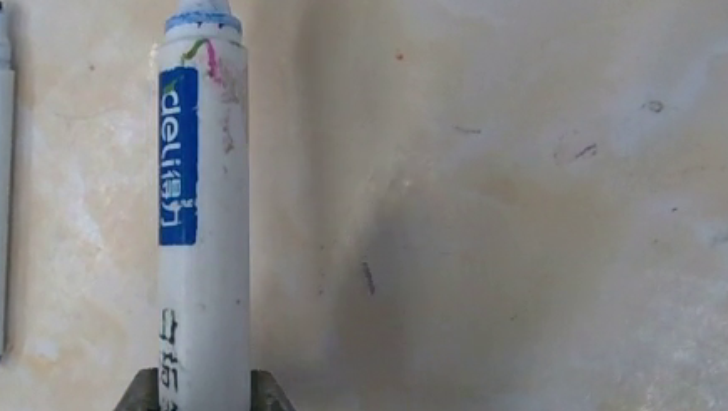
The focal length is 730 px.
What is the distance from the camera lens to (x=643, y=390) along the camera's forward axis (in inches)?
5.28

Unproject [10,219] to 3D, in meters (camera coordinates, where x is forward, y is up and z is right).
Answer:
(0.158, -0.003, -0.082)

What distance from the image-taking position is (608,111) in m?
0.132

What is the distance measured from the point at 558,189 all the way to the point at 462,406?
0.144 feet

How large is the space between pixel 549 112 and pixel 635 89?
0.013m

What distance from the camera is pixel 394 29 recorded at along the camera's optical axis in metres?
0.138

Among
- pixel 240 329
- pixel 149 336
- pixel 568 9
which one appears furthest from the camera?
pixel 149 336

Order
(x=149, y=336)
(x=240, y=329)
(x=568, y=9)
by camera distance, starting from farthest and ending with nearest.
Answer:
(x=149, y=336)
(x=568, y=9)
(x=240, y=329)

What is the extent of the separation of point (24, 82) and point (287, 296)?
0.076m

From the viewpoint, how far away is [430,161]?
0.139 metres

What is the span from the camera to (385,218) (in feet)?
0.463

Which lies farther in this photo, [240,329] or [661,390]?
[661,390]

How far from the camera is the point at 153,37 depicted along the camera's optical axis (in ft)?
0.485

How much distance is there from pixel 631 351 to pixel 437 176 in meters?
0.046

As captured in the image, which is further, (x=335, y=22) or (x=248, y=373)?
(x=335, y=22)

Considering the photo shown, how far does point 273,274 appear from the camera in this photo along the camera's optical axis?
146 mm

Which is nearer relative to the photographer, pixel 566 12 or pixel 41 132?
pixel 566 12

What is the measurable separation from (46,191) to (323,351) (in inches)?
2.85

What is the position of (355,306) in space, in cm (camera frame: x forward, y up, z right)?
(14.4, -2.0, -0.2)

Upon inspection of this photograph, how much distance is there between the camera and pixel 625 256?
133 millimetres

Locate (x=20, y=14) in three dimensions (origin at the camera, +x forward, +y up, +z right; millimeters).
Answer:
(154, 43, -75)

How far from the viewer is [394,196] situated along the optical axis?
141mm

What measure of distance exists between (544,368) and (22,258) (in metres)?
0.115
